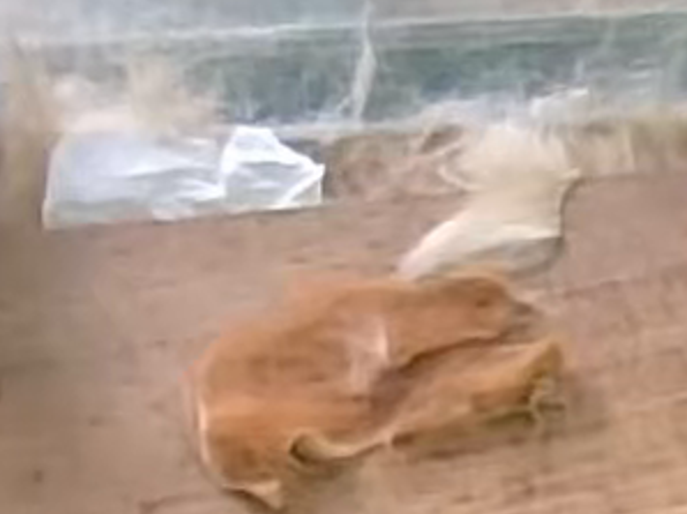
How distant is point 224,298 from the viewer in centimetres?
61.6

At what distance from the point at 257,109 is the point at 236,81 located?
0.048 ft

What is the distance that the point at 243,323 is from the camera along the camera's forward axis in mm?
601

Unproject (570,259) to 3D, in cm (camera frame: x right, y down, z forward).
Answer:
(8.6, 0.1, 63.3)

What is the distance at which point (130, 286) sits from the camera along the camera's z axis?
0.626m

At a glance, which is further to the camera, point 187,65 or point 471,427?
point 187,65

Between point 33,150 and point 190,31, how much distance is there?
8.0cm

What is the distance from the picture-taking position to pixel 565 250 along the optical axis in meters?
0.636

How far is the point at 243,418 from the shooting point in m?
0.555

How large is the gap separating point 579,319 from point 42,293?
19.7 centimetres

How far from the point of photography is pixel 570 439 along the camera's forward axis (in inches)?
22.17

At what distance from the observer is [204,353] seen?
1.950ft

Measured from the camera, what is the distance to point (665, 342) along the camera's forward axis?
59.6 cm

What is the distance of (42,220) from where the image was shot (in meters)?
0.667

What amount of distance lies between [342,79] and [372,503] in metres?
0.213

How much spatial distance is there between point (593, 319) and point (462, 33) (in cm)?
14.9

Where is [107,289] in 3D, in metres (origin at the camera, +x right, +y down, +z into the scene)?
(-0.087, 0.012, 0.625)

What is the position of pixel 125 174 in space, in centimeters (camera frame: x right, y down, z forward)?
(-8.7, -3.3, 67.9)

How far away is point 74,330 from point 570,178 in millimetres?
201

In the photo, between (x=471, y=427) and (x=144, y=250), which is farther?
(x=144, y=250)
